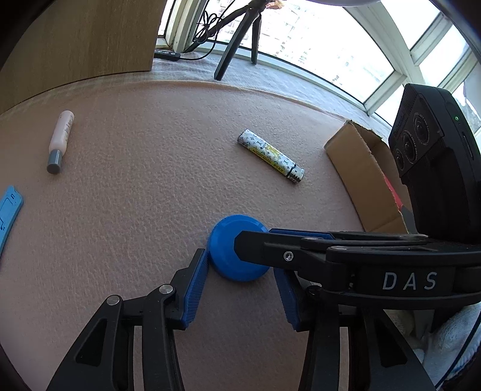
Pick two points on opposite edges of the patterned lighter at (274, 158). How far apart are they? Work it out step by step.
Actual size ≈ 8.6 cm
Edge pixels: (240, 134), (302, 178)
Size in the image = √((302 − 240)² + (178 − 134)²) = 76 px
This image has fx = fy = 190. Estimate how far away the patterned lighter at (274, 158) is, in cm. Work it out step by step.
Depth = focal length × actual size ÷ size in the image = 190 × 8.6 ÷ 76 = 21.5 cm
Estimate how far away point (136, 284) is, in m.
0.105
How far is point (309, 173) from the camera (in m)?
0.230
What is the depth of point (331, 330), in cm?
5.0
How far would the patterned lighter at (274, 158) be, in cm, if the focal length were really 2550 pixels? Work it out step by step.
Depth = focal length × actual size ÷ size in the image = 2550 × 8.6 ÷ 76 = 288.6 cm
